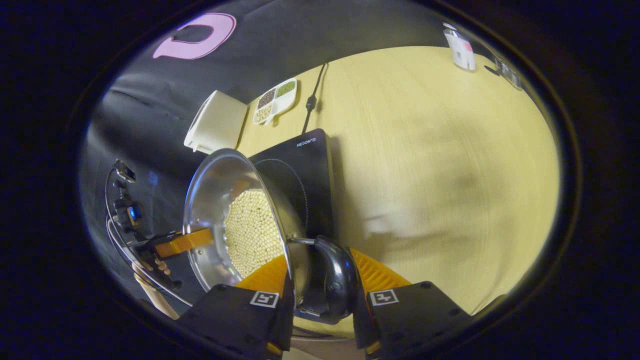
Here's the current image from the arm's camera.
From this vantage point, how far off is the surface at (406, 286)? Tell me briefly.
It's 6.3 cm away.
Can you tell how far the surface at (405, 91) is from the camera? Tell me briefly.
16.8 cm.
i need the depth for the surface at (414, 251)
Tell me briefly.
About 13.5 cm from the camera.
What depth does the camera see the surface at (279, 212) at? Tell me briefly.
Around 11.5 cm.
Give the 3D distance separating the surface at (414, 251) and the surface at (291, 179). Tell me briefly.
I get 17.6 cm.
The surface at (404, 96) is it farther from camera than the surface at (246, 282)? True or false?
True.
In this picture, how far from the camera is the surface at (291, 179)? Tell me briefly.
20.2 cm or so.
